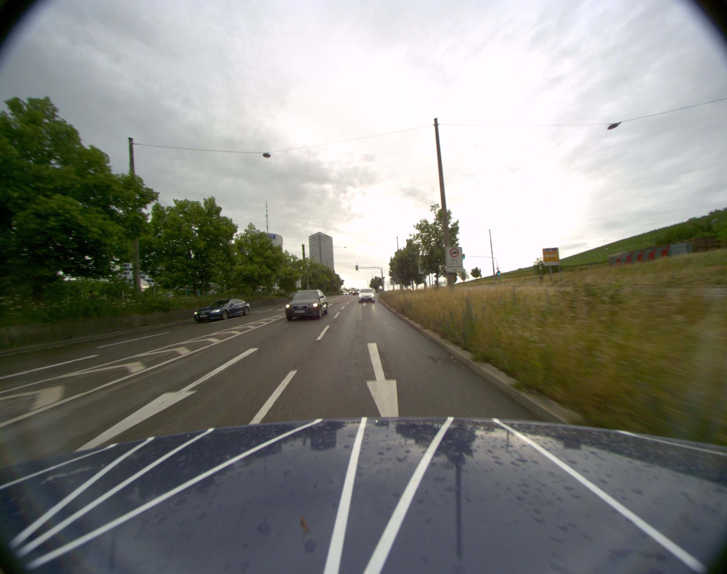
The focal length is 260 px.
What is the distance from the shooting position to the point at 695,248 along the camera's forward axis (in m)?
33.9

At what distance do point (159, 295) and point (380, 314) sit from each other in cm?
1430

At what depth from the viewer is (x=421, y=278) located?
1526 inches

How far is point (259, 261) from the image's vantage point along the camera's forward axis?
2978cm

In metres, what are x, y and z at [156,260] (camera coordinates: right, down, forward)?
(-16.13, -2.24, 19.75)

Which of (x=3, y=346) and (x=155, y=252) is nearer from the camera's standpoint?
(x=3, y=346)

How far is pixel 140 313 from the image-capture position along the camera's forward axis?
602 inches

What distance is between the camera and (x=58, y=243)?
34.7 ft

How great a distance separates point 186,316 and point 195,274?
4367 millimetres

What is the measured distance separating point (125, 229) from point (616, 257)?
65.1 m

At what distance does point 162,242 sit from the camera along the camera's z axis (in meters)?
19.2

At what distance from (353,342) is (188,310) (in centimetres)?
1655

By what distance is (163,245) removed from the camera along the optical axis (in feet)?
65.7

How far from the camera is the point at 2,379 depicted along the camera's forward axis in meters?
6.05

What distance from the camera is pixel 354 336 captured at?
8.97 meters

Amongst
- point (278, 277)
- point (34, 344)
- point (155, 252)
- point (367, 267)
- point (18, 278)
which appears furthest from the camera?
point (367, 267)

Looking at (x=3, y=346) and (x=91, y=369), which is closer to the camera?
(x=91, y=369)

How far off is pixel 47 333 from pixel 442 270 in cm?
2321

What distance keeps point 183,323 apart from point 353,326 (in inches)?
520

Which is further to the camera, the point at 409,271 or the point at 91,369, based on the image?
the point at 409,271

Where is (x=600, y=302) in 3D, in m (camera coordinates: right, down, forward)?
(5.16, 0.27, 5.58)

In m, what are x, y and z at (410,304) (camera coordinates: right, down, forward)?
(2.44, 0.77, 13.63)

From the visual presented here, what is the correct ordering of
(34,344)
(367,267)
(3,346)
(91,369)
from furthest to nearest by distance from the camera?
(367,267) → (34,344) → (3,346) → (91,369)
